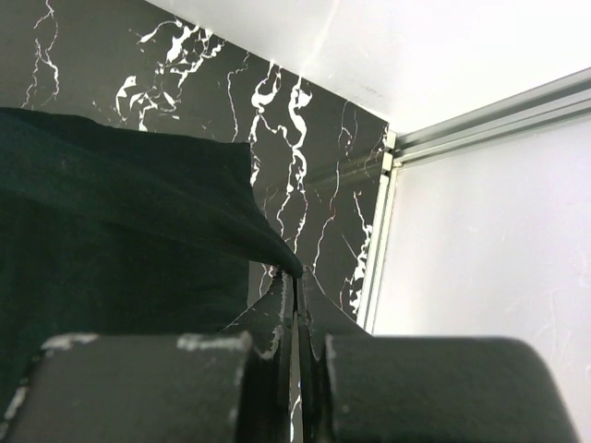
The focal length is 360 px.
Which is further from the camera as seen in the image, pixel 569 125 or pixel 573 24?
pixel 569 125

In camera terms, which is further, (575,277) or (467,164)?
(467,164)

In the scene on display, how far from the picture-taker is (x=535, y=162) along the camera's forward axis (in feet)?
1.07

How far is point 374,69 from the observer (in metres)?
0.34

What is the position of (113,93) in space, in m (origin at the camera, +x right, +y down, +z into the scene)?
(-0.153, -0.108, 0.294)

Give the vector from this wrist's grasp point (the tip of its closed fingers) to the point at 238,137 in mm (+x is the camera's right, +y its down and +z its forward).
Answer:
(-56, -102, 194)

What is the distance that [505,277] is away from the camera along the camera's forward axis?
0.33 metres

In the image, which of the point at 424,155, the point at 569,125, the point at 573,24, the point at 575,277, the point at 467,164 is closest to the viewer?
the point at 573,24

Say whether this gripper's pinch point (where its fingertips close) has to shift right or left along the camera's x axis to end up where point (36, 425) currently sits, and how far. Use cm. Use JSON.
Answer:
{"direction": "left", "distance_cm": 2.0}

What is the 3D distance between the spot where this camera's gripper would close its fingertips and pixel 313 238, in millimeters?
227

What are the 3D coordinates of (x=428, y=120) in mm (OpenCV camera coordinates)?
(149, -121, 416)

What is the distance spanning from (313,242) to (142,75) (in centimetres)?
21.9

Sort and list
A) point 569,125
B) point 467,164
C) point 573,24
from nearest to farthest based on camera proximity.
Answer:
point 573,24 → point 569,125 → point 467,164

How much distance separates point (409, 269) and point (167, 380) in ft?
1.38

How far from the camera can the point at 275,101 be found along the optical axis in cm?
36.4

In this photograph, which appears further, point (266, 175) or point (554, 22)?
point (266, 175)

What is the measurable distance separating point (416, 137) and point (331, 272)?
0.20m

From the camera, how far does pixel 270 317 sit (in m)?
0.09

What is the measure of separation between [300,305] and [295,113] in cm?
30.6

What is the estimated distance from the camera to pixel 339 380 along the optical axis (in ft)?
0.11

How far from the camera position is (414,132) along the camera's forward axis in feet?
1.46

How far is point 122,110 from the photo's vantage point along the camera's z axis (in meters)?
0.30

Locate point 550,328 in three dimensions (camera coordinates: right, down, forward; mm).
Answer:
(200, 82, 284)

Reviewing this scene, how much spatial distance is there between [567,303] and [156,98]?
0.37 m

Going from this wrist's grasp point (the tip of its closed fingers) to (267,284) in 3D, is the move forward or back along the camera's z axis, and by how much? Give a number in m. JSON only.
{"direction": "forward", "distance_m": 0.202}

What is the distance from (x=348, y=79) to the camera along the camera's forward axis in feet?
1.22

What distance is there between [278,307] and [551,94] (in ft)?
1.10
